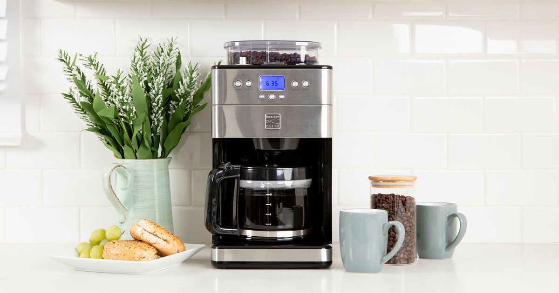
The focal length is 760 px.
how far apart the carafe lid at (274,173) and the mint green ceramic pitcher at (139,192)
Give it in m. No need to be exact. Digits only.
0.3
Quick question, how long is the coffee maker at (270,158)? Give it in m. No need to be exact. Digits only.
0.4
I need the length of the white rectangular plate. Give it in m. No need to be exact. Digits only.
0.3
Give the depth of the coffee maker at (270,158) relative to the camera. Give it in m. No need to be exact. Digits only.
1.5
The coffee maker at (270,158) — how wide is it in reality? Give it in m. No need to be exact. Digits only.
0.2
